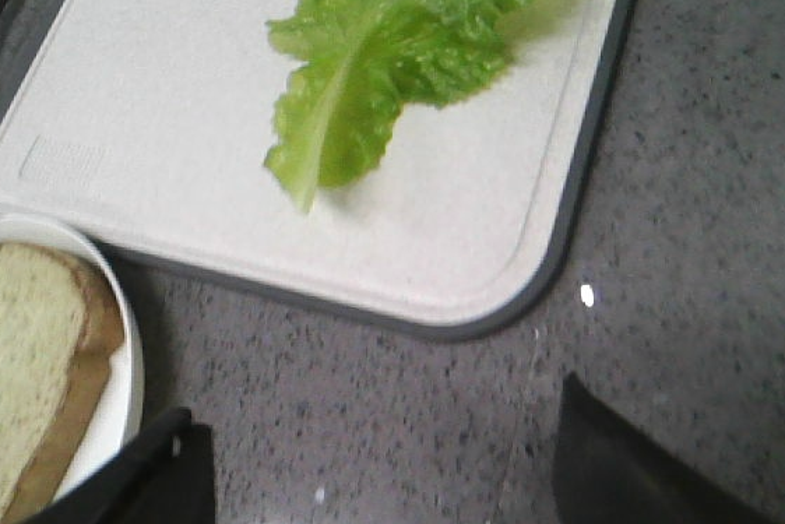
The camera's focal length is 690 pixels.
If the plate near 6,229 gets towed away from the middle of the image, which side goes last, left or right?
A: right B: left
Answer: A
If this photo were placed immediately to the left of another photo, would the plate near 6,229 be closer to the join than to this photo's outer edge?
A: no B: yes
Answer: A
